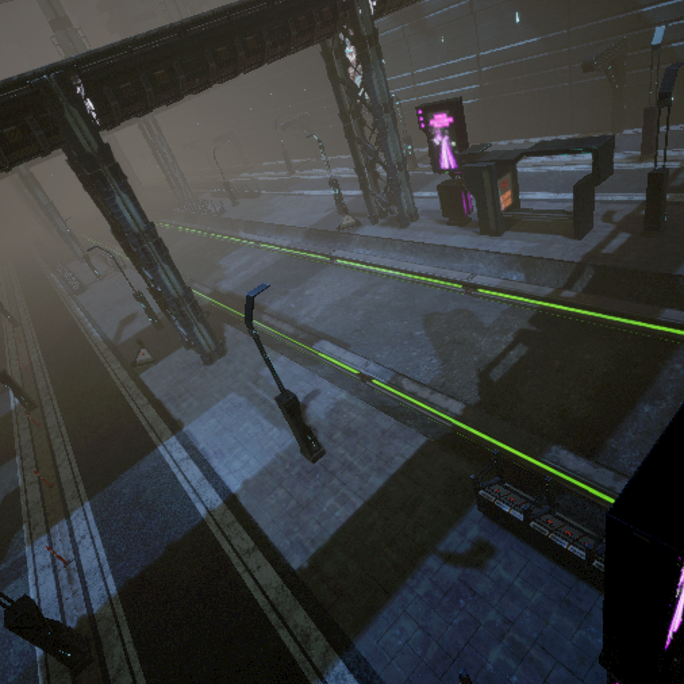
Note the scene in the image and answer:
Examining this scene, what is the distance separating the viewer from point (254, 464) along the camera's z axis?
1382 centimetres

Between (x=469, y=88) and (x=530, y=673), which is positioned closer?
(x=530, y=673)

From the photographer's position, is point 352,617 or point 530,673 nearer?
point 530,673

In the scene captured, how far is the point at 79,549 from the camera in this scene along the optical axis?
13164 mm

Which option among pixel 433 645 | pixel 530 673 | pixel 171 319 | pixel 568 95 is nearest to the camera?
pixel 530 673

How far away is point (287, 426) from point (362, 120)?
1811 cm

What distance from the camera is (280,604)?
32.9 feet

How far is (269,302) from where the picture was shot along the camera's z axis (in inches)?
1006

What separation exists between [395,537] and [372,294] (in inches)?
550

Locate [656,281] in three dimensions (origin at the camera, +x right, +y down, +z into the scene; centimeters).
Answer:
(1072, -209, 1556)

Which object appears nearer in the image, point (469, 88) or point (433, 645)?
point (433, 645)

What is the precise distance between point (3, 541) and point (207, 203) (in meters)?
37.2

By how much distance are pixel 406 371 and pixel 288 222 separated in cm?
2047

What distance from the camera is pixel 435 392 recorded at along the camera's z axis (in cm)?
1451

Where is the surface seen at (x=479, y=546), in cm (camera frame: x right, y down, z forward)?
(299, 451, 985)

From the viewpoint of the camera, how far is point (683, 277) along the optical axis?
1500cm

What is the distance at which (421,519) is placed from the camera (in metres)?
10.7

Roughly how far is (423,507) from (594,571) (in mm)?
3685

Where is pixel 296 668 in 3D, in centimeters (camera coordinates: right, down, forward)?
(-96, 667, 892)

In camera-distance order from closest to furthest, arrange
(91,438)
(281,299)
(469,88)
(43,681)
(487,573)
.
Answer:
(487,573), (43,681), (91,438), (281,299), (469,88)

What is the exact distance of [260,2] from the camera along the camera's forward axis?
17.0 m

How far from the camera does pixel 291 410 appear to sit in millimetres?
12011

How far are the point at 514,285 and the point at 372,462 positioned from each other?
10000 millimetres
